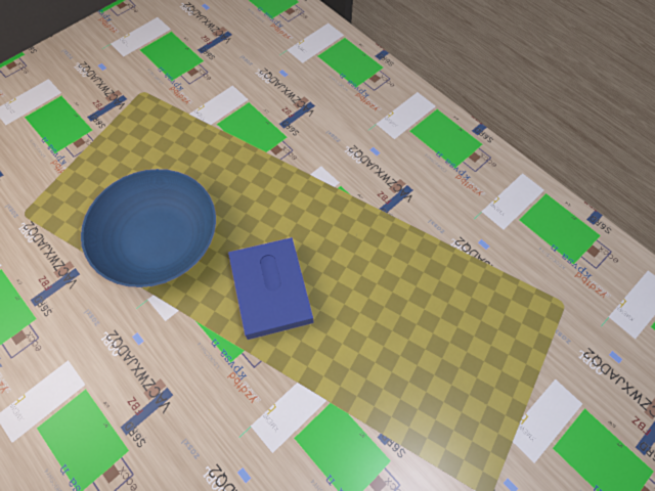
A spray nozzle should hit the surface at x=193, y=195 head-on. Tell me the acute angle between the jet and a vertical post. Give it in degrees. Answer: About 47°.
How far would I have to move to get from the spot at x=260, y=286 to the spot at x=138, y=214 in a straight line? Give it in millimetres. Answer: About 196 mm.
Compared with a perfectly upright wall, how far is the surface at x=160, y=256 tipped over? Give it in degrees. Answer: About 90°.
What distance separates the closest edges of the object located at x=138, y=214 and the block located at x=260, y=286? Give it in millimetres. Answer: About 24 mm.
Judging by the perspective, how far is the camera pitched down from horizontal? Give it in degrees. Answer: About 65°.
